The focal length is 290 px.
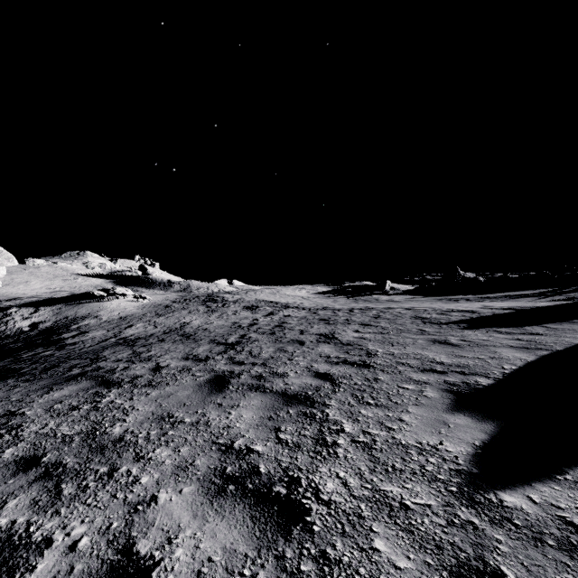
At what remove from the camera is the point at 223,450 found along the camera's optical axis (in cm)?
301

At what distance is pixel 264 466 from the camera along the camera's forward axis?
267cm

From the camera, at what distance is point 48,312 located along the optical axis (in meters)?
26.0

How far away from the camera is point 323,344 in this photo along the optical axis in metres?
8.37

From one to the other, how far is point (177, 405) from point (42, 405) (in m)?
2.54

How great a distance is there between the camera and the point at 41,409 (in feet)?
15.4

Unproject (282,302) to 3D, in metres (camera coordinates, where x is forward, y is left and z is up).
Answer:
(32.28, 0.76, -1.46)

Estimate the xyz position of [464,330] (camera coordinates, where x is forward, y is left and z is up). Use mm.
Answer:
(9250, -5622, -1315)

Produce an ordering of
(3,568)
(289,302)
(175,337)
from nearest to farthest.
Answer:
1. (3,568)
2. (175,337)
3. (289,302)

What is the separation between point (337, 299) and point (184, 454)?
126 ft

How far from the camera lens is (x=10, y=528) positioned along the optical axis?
2123 millimetres

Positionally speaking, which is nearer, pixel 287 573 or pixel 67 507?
pixel 287 573

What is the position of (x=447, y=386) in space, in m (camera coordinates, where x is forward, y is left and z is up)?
(4.45, -2.44, -1.51)

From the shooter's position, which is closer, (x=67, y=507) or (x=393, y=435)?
(x=67, y=507)

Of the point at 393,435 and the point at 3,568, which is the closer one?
the point at 3,568

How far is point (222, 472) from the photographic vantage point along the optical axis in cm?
262

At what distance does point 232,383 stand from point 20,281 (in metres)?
63.9

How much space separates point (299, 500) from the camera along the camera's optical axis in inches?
86.5

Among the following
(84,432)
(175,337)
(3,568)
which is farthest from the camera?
(175,337)

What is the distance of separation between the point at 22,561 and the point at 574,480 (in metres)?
3.97

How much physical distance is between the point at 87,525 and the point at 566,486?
3599mm

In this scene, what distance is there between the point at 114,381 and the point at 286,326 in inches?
318

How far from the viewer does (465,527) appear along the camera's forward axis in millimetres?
1870
